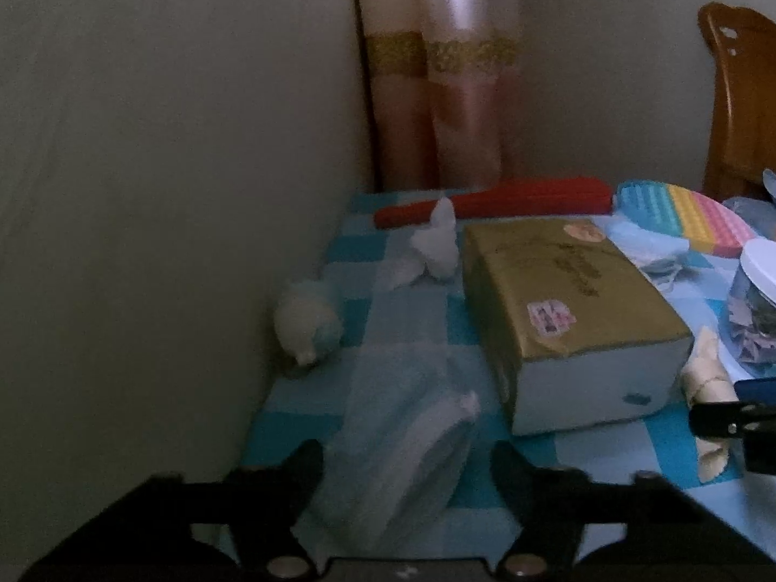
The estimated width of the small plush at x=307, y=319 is 4 centimetres.
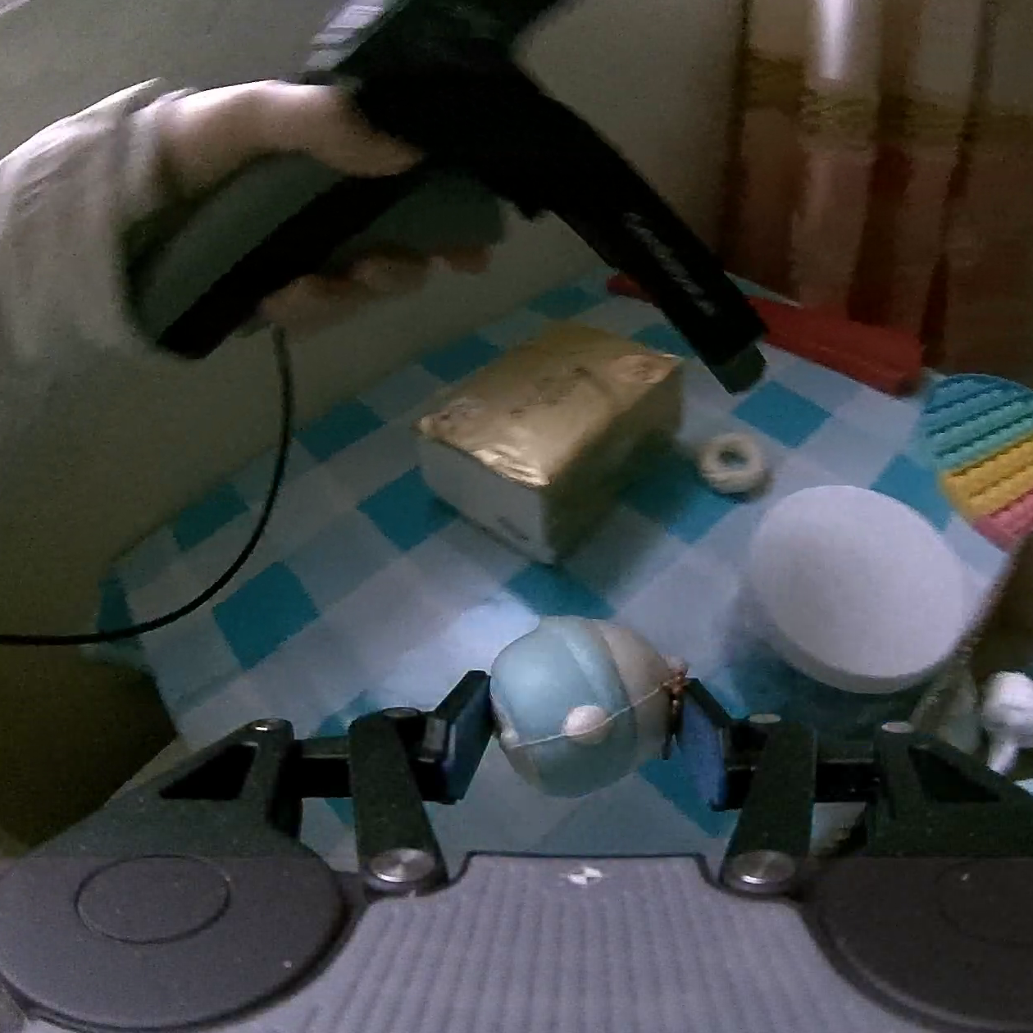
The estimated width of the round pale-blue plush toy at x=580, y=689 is 4 centimetres.
